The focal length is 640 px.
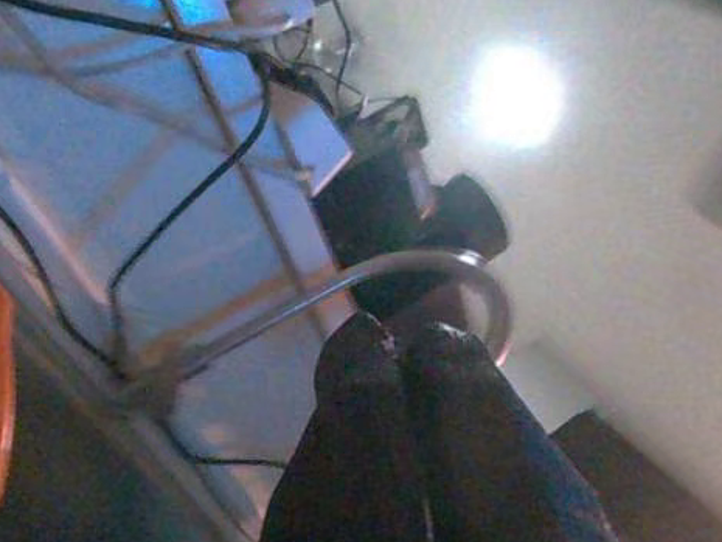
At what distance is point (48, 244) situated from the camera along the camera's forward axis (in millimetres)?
479

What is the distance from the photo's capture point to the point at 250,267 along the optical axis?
1.823 ft

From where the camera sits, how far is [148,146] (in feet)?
1.57

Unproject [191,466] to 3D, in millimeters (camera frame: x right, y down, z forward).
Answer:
(-158, 183, 577)

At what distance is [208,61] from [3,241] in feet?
0.63

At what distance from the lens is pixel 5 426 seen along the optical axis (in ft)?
0.63

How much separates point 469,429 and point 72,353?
457 millimetres

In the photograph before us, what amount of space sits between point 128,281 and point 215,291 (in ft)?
0.24

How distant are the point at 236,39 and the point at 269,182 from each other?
0.12 m

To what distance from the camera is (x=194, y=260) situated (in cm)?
53.5

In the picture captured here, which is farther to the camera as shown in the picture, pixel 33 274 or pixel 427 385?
pixel 33 274

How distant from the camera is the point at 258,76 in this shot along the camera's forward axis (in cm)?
47.9

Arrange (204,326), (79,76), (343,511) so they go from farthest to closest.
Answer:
(204,326)
(79,76)
(343,511)

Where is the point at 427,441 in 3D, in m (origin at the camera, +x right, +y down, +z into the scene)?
(0.007, 0.019, 0.069)

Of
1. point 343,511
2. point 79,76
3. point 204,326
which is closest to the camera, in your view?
point 343,511

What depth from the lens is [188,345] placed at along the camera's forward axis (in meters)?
0.57

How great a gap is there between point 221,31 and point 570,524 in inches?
17.94

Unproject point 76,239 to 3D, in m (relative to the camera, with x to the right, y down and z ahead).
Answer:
(-0.220, -0.024, 0.487)

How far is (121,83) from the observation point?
0.45 m

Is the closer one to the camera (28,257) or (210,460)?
(28,257)

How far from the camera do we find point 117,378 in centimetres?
50.4

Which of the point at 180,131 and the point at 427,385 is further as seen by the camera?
the point at 180,131

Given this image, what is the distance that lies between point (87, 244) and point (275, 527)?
0.48m
